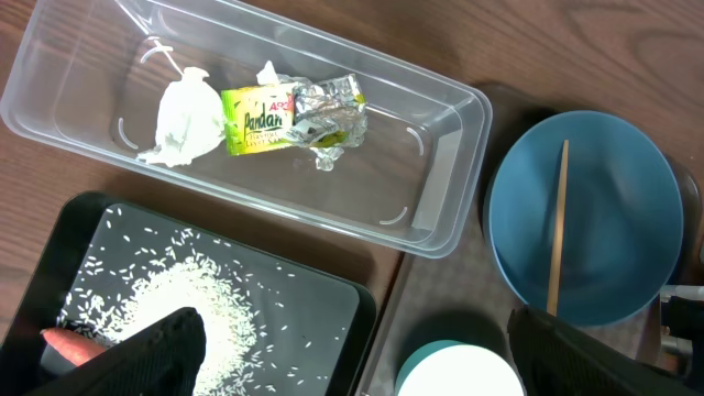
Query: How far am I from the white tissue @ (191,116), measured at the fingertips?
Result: It's 263 millimeters.
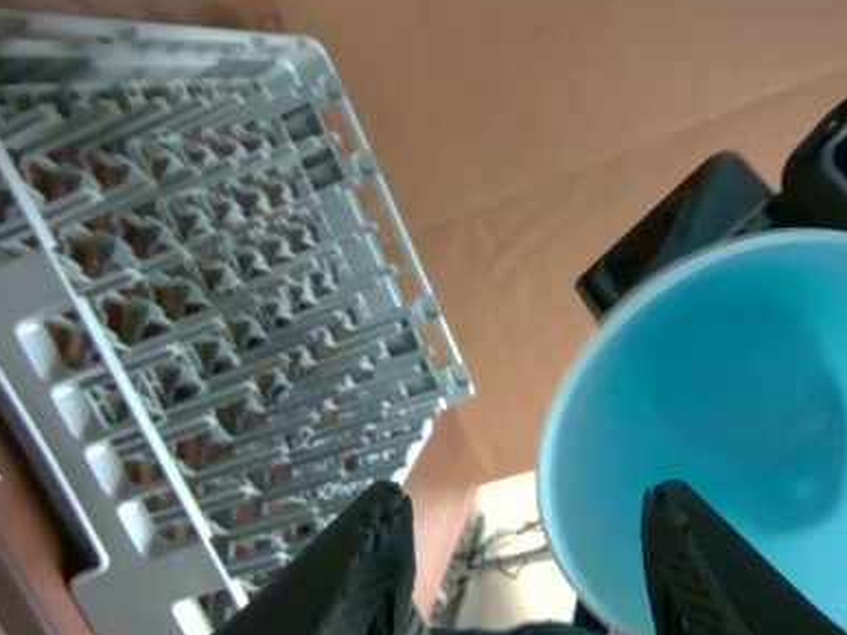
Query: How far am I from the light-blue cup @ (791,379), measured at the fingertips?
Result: It's 80 millimeters.
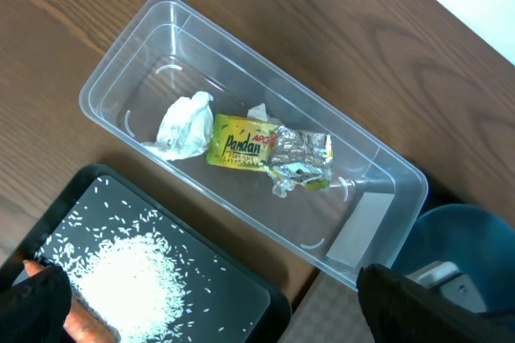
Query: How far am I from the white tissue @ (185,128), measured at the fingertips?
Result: It's 245 millimeters.
